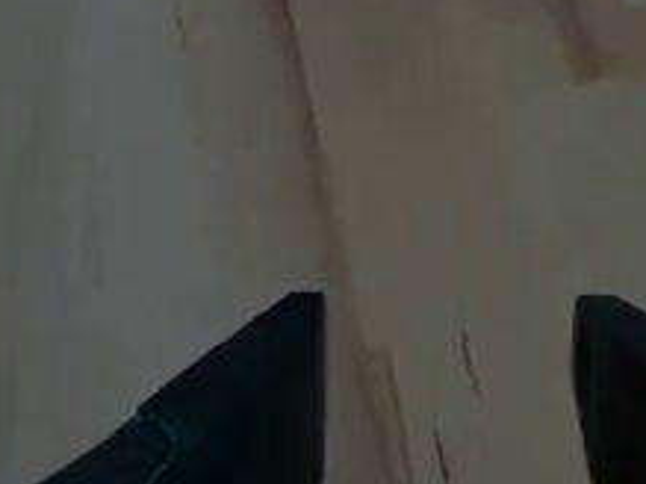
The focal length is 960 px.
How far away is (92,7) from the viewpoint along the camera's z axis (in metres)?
0.274

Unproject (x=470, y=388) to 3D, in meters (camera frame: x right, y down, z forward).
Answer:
(0.031, 0.030, 0.199)

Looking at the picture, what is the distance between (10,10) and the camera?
275mm

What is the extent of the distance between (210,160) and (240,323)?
4.7 cm

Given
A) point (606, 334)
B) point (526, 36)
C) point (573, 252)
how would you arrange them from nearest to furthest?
point (606, 334), point (573, 252), point (526, 36)

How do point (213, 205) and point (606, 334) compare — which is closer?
point (606, 334)

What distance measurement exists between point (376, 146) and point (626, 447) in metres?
0.156

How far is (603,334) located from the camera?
0.094 meters

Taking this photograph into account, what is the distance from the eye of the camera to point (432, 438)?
0.635 feet

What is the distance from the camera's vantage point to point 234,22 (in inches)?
10.51

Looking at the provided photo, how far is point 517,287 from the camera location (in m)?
0.212

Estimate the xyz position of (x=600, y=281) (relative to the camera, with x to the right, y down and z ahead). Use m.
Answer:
(0.062, 0.009, 0.211)

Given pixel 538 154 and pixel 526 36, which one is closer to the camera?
pixel 538 154

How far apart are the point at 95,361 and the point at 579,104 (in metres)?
0.133

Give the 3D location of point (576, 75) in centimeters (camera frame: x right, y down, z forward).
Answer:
(6.7, -4.4, 24.7)

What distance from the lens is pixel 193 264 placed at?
8.72 inches

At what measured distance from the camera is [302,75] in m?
0.253

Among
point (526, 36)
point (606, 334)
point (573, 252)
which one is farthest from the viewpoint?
point (526, 36)

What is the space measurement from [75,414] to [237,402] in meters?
0.134

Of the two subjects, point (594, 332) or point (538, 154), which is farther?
point (538, 154)

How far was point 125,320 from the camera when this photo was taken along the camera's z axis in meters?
0.214

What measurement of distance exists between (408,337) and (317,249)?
1.22 inches

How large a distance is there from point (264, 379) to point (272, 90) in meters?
0.177
